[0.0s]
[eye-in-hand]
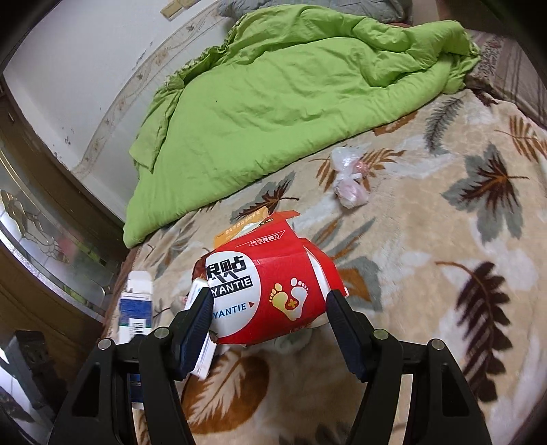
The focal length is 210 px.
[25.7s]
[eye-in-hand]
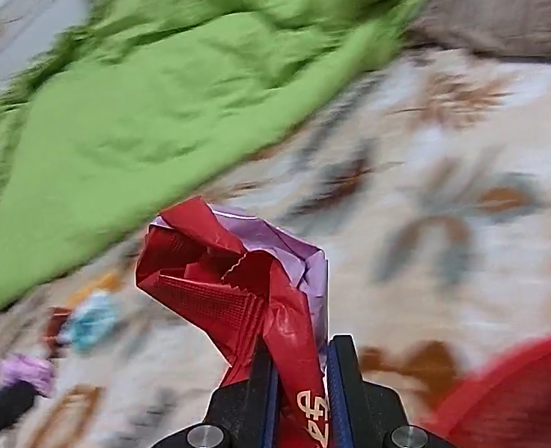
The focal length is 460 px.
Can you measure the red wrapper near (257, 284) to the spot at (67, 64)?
1083 millimeters
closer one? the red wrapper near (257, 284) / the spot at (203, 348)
The red wrapper near (257, 284)
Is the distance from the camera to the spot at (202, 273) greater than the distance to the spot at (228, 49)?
Nope
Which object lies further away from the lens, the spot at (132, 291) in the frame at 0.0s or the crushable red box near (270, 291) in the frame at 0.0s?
The spot at (132, 291) in the frame at 0.0s
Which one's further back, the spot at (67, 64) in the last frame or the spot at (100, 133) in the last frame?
The spot at (67, 64) in the last frame
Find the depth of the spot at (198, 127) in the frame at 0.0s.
480 millimeters
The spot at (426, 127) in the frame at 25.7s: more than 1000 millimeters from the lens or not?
Nope
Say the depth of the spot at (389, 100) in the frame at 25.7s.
600 millimeters
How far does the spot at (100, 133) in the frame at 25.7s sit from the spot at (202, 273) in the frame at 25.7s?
809 millimeters
